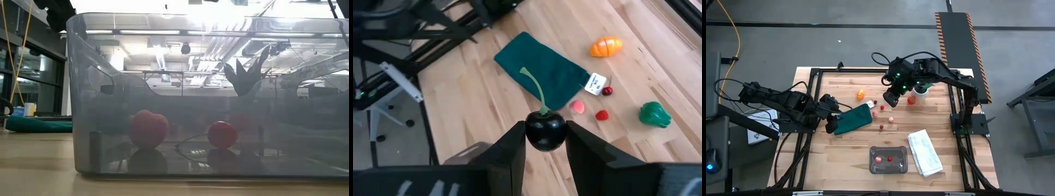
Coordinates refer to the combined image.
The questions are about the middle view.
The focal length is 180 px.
(1) Depth reading at the dark cherry at column 545, row 130, in cm?
Solution: Around 9.7 centimetres
(2) how much distance between gripper fingers and the small white tag at column 595, row 83
In cm, please.
Solution: Around 34.7 centimetres
(3) Does reaching the green toy vegetable at column 653, row 114 mean moving the hand left or right?
Solution: Right
(4) What forward distance along the tool axis separates the fingertips from the green toy vegetable at column 653, row 114, in cm?
Solution: Around 20.9 centimetres
